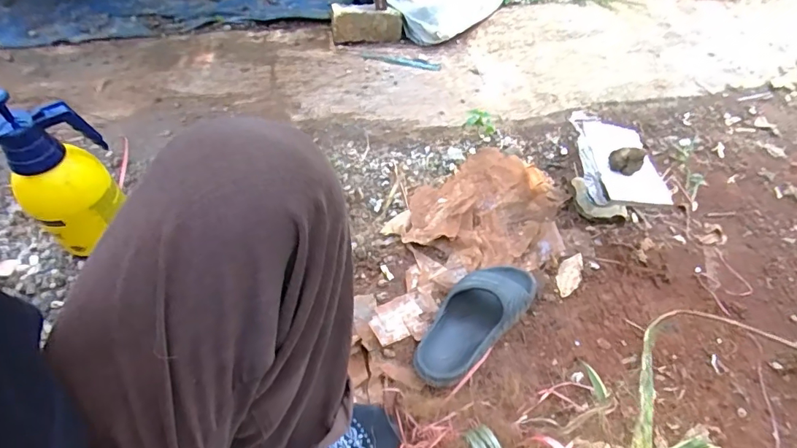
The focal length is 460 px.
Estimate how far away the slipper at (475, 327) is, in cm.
76.6
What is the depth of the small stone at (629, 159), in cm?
87.5
